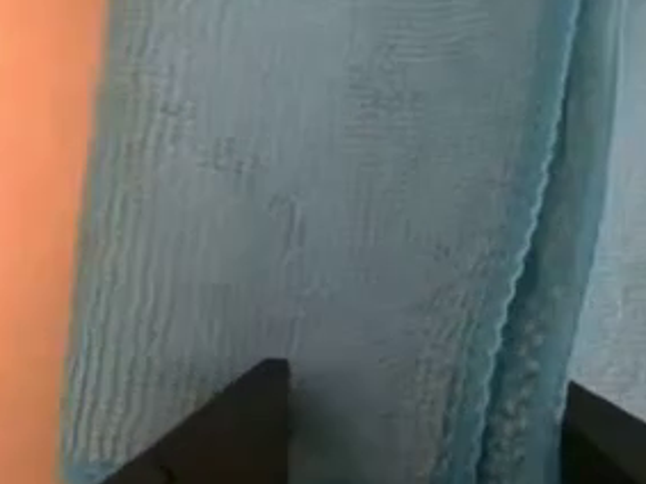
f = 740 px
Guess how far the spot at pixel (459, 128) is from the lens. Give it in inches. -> 5.0 inches
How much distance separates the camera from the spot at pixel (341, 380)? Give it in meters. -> 0.120 meters
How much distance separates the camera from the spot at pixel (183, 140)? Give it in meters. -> 0.120 meters
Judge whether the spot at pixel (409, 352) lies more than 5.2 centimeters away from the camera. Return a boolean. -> True
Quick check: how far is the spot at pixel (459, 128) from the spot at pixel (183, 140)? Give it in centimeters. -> 4.7 centimeters
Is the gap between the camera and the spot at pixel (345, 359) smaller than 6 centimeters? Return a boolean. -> False
